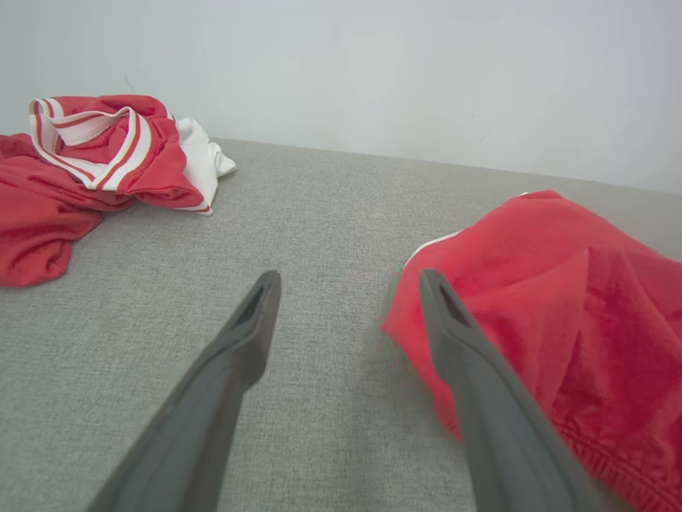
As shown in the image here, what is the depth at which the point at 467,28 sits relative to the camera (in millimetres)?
518

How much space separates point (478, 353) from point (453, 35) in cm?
58.6

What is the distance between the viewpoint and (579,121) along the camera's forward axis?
1.923 feet

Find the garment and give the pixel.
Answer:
(637, 340)

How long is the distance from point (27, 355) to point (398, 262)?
0.730 ft

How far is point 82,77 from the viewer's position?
0.554 meters

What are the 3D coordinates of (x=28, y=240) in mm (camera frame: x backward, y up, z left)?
(-206, 9, 190)

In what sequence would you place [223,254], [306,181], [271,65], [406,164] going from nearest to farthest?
[223,254] → [306,181] → [406,164] → [271,65]

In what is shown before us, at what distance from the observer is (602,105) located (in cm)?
57.2

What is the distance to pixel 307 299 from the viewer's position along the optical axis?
21.4 cm

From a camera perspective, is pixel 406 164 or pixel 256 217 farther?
pixel 406 164

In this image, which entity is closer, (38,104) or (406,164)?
(38,104)

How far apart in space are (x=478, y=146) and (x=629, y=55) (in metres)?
0.261

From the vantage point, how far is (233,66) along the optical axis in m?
0.548

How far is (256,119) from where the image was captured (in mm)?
592

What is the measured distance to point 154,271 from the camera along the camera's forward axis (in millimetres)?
223

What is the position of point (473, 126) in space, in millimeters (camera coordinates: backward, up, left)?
(-596, 221, -229)

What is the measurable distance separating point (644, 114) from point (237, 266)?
2.407 ft
